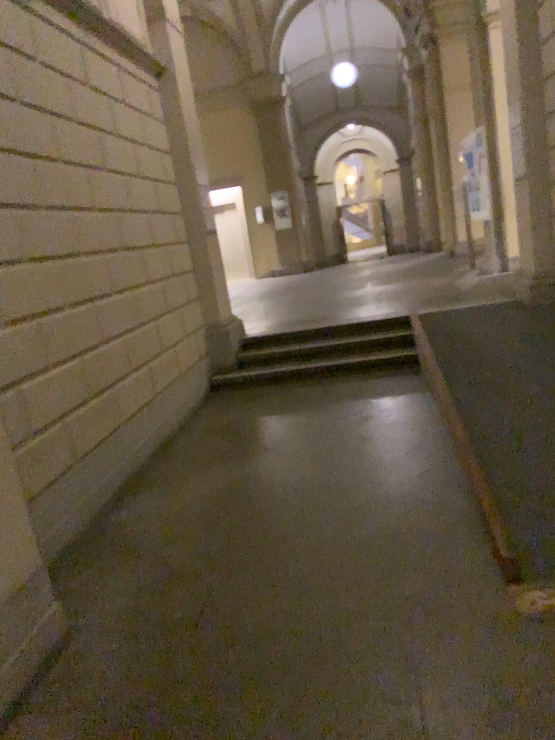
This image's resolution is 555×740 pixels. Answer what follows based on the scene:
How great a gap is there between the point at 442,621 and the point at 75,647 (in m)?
1.36

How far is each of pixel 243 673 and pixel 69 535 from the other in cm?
147

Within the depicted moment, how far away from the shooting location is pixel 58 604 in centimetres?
239

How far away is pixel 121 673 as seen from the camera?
2.11 metres

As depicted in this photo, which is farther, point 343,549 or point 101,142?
point 101,142

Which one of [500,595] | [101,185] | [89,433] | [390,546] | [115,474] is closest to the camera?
[500,595]

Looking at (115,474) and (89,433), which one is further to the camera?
(115,474)

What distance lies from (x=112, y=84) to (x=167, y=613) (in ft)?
12.6

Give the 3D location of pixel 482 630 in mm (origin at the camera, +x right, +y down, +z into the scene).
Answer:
(698, 907, 2045)

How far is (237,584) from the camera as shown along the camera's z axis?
2543mm

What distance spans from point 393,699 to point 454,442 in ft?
6.02

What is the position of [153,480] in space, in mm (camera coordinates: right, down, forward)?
(-788, 756, 3879)

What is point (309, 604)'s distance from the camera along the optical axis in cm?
232

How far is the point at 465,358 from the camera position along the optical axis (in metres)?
4.72

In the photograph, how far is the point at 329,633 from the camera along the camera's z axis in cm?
214

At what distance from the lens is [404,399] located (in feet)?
15.6

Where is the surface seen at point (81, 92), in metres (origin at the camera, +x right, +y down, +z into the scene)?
(-1.28, -1.76, 3.96)

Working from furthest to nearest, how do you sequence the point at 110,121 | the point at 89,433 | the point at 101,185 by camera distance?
the point at 110,121, the point at 101,185, the point at 89,433

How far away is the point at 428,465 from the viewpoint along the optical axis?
3.43 meters

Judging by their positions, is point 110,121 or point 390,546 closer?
point 390,546

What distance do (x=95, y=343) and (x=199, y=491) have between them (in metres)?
1.10

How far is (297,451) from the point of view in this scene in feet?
13.1

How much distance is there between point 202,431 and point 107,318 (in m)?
1.28
